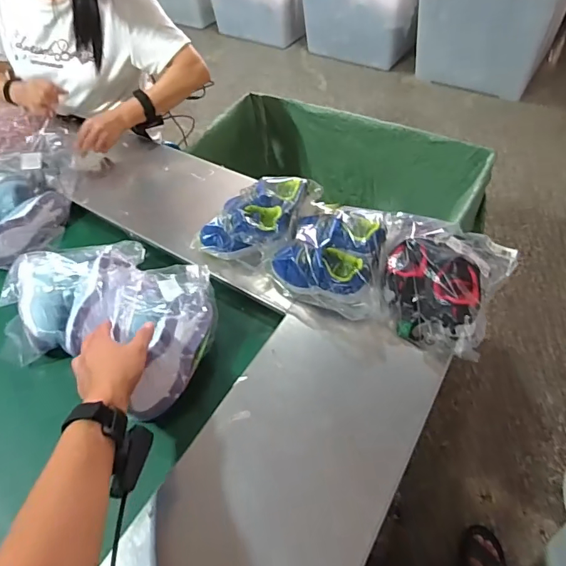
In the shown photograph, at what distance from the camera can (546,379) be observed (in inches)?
56.50

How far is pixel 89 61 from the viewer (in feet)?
3.306

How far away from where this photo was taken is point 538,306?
1575mm

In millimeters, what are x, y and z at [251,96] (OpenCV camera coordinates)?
(-99, -593, 1345)

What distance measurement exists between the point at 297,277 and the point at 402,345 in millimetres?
188

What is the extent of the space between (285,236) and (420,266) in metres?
0.229

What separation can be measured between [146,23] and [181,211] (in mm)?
559

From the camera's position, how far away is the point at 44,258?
0.784 meters

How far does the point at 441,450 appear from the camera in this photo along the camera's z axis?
4.276ft

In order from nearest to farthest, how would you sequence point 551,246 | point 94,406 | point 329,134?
point 94,406 < point 329,134 < point 551,246

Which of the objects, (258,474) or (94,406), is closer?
(94,406)

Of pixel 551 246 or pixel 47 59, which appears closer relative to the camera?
pixel 47 59

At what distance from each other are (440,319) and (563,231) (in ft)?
4.854

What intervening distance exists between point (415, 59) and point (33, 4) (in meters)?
2.125

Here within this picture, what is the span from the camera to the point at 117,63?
1.020 metres

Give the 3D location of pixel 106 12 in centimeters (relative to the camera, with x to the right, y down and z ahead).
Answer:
(-40.6, -62.3, 95.6)

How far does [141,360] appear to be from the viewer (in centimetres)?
59.0

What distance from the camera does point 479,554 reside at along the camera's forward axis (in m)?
1.139

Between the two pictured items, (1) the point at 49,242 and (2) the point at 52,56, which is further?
(2) the point at 52,56

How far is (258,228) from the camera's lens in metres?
0.756

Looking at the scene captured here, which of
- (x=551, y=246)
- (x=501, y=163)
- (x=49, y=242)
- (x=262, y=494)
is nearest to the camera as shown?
(x=262, y=494)

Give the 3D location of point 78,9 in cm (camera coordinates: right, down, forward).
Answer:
(-46.5, -62.4, 94.8)

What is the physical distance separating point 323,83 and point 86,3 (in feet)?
6.156
